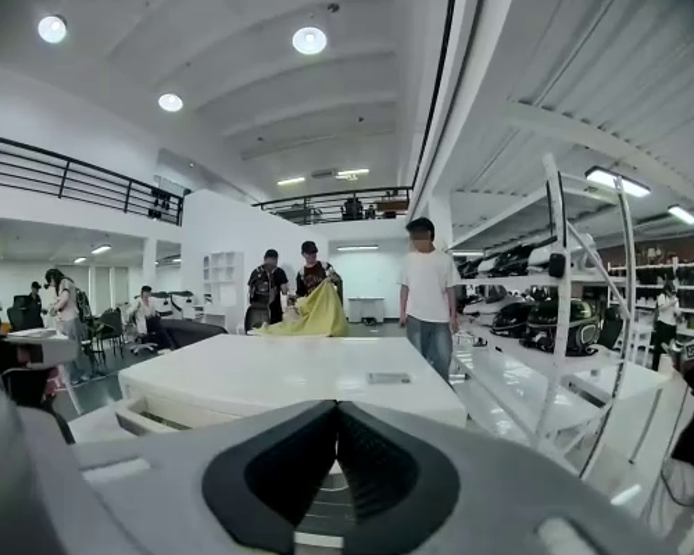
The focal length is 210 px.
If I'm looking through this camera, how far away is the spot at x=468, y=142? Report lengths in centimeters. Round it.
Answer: Approximately 156 cm.
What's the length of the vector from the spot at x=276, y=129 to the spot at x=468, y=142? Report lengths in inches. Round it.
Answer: They're about 230 in apart.
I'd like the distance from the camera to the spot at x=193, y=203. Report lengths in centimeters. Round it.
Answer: Estimated at 434 cm.
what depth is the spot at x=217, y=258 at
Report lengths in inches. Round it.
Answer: Roughly 160 in from the viewpoint.
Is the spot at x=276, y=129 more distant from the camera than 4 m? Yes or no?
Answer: yes
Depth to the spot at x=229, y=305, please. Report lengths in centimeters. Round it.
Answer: Roughly 397 cm from the viewpoint.
